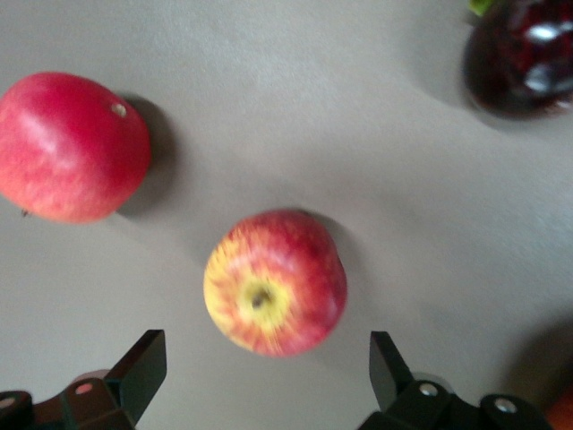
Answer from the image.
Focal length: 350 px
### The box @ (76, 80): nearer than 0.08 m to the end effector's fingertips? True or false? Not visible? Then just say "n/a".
n/a

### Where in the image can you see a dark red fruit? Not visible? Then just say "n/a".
(524, 55)

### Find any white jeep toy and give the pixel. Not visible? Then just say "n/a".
n/a

